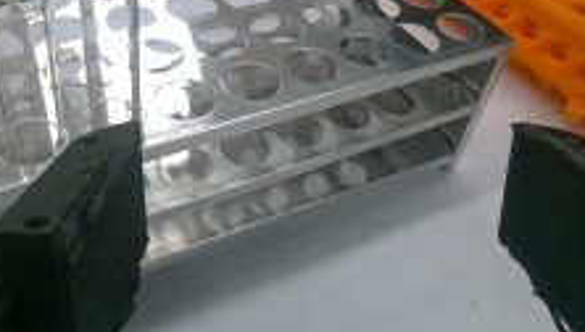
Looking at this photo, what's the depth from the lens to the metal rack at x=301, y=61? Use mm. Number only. 201
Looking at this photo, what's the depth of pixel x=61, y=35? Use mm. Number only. 189
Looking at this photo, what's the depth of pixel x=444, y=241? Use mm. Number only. 247
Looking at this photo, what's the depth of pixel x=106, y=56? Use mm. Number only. 184
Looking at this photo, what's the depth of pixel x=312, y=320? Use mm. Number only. 212
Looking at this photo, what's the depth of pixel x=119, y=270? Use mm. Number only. 85
